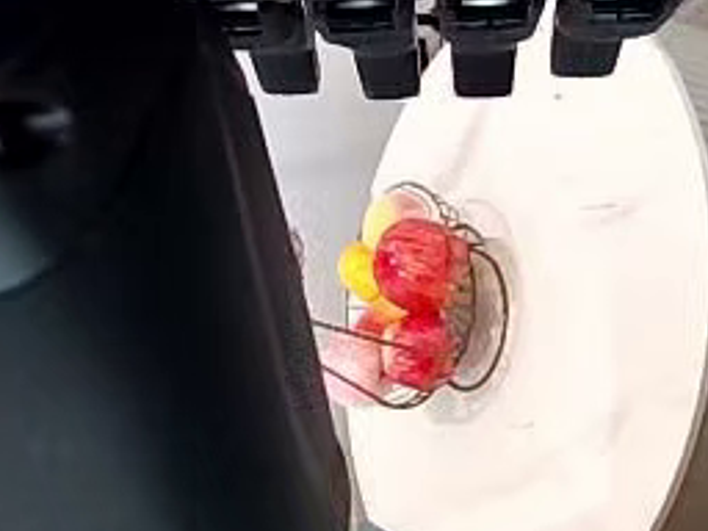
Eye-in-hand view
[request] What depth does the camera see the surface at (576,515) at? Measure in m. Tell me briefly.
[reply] The distance between the lens and the surface at (576,515) is 0.599 meters.
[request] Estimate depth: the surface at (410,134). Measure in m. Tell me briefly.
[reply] In camera coordinates, the surface at (410,134) has a depth of 0.870 meters.
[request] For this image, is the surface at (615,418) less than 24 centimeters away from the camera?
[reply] no
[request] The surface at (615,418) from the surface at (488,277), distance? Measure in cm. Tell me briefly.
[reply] The distance separating the surface at (615,418) and the surface at (488,277) is roughly 18.1 centimeters.
